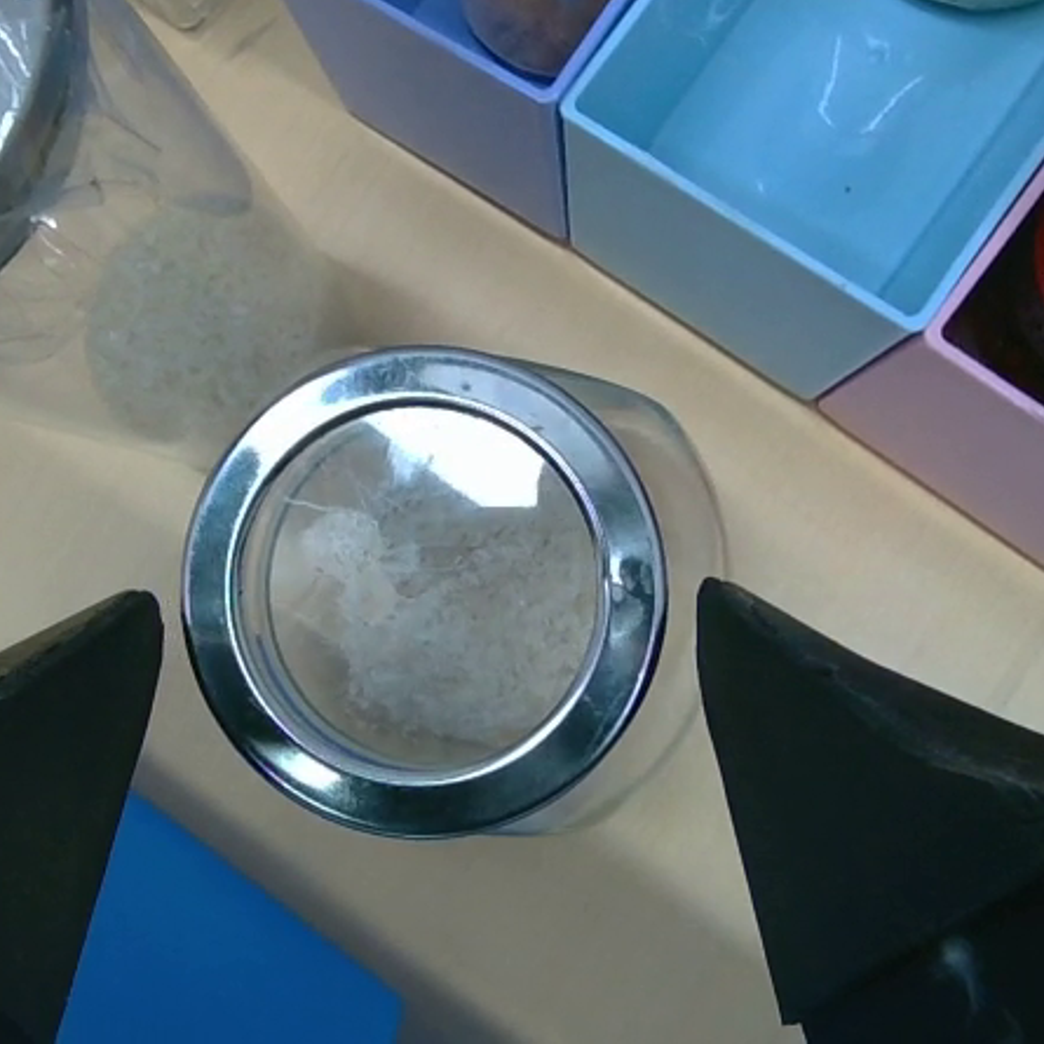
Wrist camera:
Question: Give me the width of the silver lid at (423, 597), please.
a. 179 millimeters
b. 41 millimeters
c. 109 millimeters
d. 67 millimeters
Answer: d. 67 millimeters

Question: depth of the silver lid at (423, 597)
a. 77 millimeters
b. 398 millimeters
c. 230 millimeters
d. 133 millimeters
Answer: d. 133 millimeters

